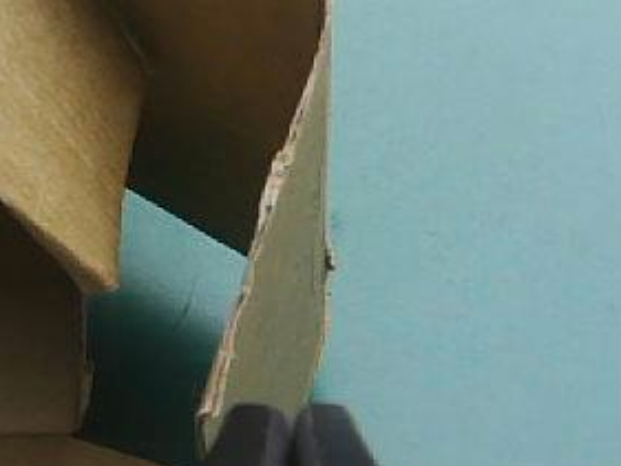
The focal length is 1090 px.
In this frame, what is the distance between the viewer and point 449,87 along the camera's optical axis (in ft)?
1.617

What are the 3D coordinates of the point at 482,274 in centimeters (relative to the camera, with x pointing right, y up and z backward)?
(6.8, -1.6, -43.4)

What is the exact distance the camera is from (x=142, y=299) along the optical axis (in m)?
0.424

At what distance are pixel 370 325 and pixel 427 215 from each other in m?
0.059

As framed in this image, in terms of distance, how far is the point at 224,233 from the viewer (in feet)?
1.292

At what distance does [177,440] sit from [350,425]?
0.288m

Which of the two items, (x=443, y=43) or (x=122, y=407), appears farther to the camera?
(x=443, y=43)

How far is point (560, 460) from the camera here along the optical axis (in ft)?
1.275

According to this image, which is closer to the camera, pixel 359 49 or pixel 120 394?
pixel 120 394

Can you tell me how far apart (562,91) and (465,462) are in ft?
0.615

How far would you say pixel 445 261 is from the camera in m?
0.437

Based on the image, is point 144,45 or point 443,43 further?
point 443,43

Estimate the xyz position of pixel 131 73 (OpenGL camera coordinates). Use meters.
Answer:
(-0.051, 0.045, -0.308)

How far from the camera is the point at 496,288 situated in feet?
1.411

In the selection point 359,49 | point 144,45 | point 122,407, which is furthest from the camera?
point 359,49

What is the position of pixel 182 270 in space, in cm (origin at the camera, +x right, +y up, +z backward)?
(-5.1, -1.5, -43.3)

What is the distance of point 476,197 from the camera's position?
0.456 m

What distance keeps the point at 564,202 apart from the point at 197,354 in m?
0.165

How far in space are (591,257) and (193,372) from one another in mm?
164

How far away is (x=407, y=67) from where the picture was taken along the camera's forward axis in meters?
0.500

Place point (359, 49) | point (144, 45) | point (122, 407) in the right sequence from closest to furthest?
point (144, 45), point (122, 407), point (359, 49)

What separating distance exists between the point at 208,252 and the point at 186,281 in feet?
0.053

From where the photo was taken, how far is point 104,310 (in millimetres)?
421
